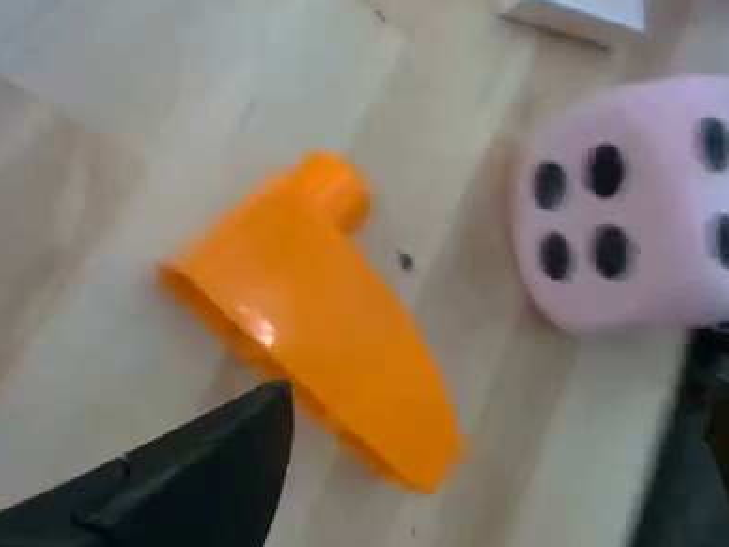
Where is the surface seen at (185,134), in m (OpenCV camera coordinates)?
(-0.049, -0.038, 0.179)

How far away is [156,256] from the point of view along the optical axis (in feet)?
0.567

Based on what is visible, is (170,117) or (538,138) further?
(538,138)

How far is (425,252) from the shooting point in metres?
0.208

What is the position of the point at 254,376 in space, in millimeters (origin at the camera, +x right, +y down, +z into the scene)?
(-31, 30, 181)

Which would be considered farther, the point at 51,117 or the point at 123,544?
the point at 51,117

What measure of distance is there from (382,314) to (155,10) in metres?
0.104

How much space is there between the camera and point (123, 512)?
6.5 cm

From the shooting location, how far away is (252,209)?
0.155m

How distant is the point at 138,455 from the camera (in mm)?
80

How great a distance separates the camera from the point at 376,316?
0.168 meters

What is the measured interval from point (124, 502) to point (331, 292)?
0.098 meters

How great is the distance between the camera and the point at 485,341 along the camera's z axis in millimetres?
216

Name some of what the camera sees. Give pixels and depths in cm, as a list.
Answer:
- pink dotted die (662, 198): 16.7 cm
- peg (316, 329): 15.9 cm

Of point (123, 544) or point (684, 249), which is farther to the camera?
point (684, 249)

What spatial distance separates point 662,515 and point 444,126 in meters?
0.190

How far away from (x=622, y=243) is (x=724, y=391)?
0.094 m

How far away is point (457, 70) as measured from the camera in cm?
22.1
